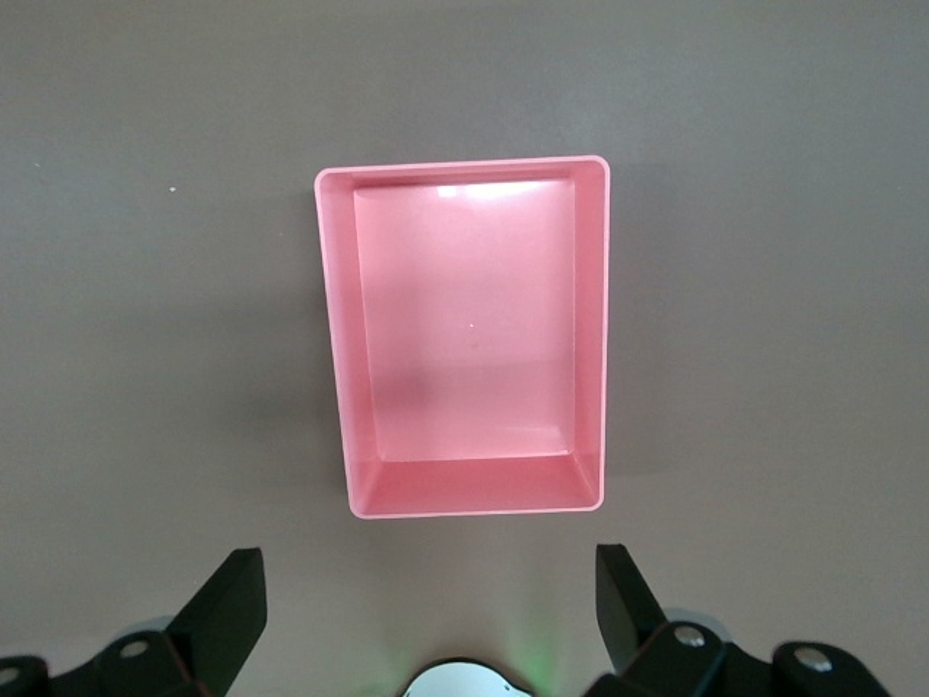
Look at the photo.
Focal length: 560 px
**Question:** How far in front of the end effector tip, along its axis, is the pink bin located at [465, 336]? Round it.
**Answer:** 0.43 m.

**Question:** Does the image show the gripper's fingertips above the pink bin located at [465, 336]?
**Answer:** No.

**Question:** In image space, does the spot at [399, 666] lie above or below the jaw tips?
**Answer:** Below.

